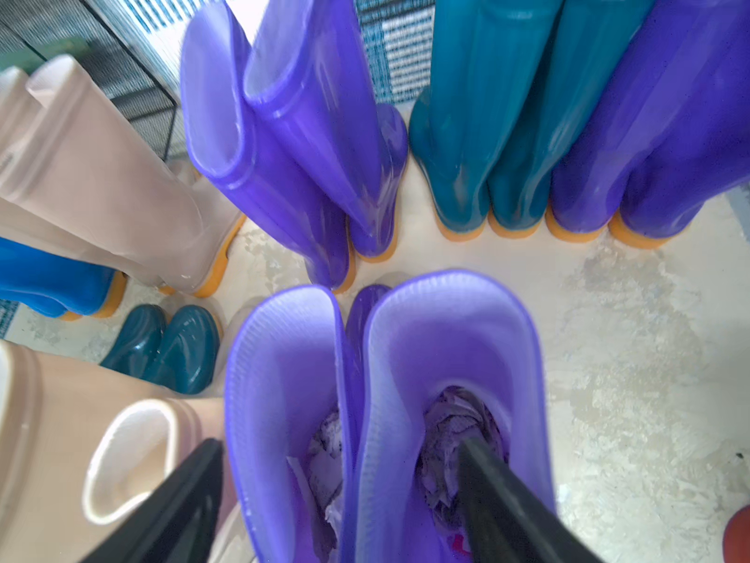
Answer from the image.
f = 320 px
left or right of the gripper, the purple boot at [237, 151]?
Confirmed: left.
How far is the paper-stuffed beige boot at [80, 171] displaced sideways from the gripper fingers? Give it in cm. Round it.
25 centimetres left to line up with the paper-stuffed beige boot at [80, 171].
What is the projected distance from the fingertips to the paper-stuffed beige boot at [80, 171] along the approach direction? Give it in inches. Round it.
About 10 inches, forward only.
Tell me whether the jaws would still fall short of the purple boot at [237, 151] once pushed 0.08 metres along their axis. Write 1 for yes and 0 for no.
1
